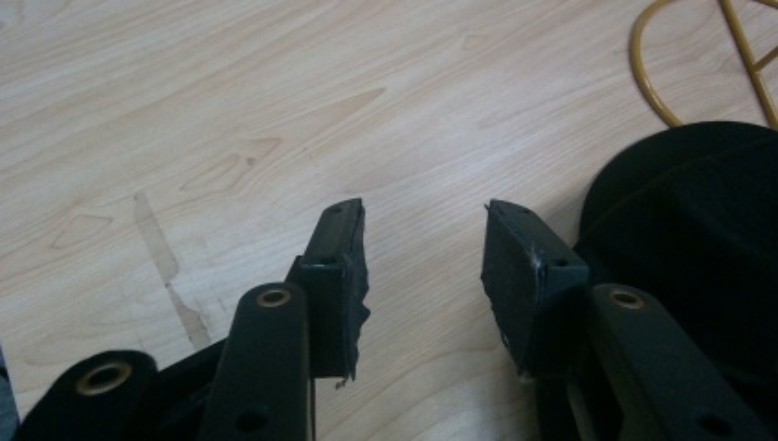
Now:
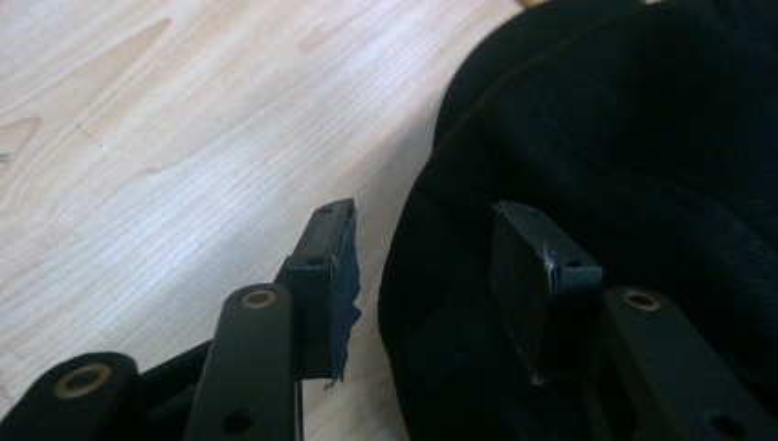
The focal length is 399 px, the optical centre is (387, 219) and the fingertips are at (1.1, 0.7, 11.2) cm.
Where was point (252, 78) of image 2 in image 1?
[438, 140]
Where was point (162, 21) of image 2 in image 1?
[380, 88]
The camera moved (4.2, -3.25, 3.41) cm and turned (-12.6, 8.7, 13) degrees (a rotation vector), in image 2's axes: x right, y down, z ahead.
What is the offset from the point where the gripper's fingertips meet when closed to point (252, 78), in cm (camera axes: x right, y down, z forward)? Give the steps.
Match in image 1: (438, 140)
Lens distortion: small
Corrected for the turn = (438, 140) rotated by (12.6, -8.7, -13) degrees = (348, 41)
Parallax in x = 348 - 252 = 96 px
Pixels from centre = 348 - 387 = -39 px
Depth = (focal length · move right - pixels from centre · move ahead) / parallax = (399 · 4.2 - (-39) · 3.41) / 96 = (1675.8 - (-132.99)) / 96 = 1808.79 / 96 = 18.8 cm
Right of the camera = (x - centre x) · depth / focal length = (252 - 387) · 18.8 / 399 = -6.4 cm
Down from the camera = (y - centre y) · depth / focal length = (78 - 219) · 18.8 / 399 = -6.6 cm
Offset = (right, down, depth) - fingertips = (-6.4, -6.6, 18.8) - (1.1, 0.7, 11.2) = (-7.5, -7.3, 7.6) cm
Would closing now pinch that exact spot? no
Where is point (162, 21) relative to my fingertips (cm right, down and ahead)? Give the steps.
Match in image 1: (380, 88)
Lens distortion: small
Corrected for the turn = (380, 88) rotated by (12.6, -8.7, -13) degrees = (271, -9)
Parallax in x = 271 - 162 = 109 px
Pixels from centre = 271 - 387 = -116 px
Depth = (focal length · move right - pixels from centre · move ahead) / parallax = (399 · 4.2 - (-116) · 3.41) / 109 = (1675.8 - (-395.56)) / 109 = 2071.36 / 109 = 19.0 cm
Right of the camera ≈ -10.8 cm
Down from the camera ≈ -9.5 cm
Offset = (right, down, depth) - fingertips = (-10.8, -9.5, 19.0) - (1.1, 0.7, 11.2) = (-11.9, -10.2, 7.8) cm
Would closing now pinch that exact spot? no
